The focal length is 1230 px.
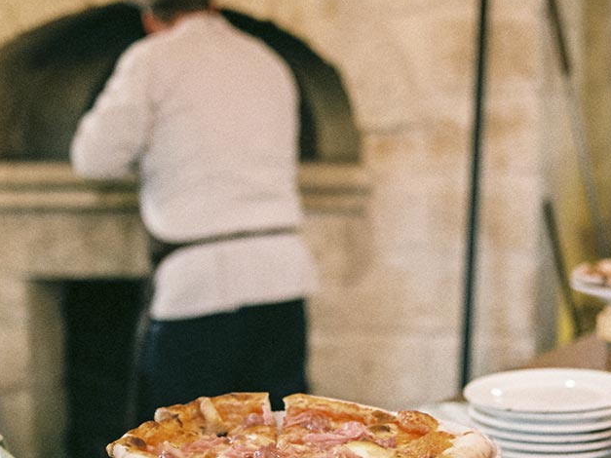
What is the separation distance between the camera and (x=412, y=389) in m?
4.00

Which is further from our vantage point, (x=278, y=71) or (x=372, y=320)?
(x=372, y=320)

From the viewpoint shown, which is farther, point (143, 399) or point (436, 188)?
point (436, 188)

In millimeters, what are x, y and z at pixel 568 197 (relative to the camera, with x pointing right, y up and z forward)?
(969, 116, 4523)

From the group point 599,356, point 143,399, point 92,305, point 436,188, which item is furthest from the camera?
point 92,305

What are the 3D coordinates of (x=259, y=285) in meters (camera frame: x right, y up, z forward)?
(-0.12, -0.15, 3.34)

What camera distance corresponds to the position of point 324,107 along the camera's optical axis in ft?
14.6

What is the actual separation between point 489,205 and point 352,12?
76cm

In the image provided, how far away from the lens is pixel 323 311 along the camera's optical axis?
4061 millimetres

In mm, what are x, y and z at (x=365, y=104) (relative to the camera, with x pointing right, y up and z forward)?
(193, 395, 3947)

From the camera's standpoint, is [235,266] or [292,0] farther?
[292,0]

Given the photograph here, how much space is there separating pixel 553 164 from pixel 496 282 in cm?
55

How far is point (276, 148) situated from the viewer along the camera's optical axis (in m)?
3.35

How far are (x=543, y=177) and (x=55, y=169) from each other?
164 cm

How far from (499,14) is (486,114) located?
1.01 feet

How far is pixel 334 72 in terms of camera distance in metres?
4.45

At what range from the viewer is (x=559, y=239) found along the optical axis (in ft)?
14.0

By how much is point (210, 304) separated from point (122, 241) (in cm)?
108

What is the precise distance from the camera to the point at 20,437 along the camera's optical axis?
14.4ft

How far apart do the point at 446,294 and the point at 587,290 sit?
2.04 metres

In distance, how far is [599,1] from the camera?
5003 mm

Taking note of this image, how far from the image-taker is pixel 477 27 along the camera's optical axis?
383 centimetres

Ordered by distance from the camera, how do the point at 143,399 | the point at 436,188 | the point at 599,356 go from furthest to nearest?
the point at 436,188 → the point at 143,399 → the point at 599,356
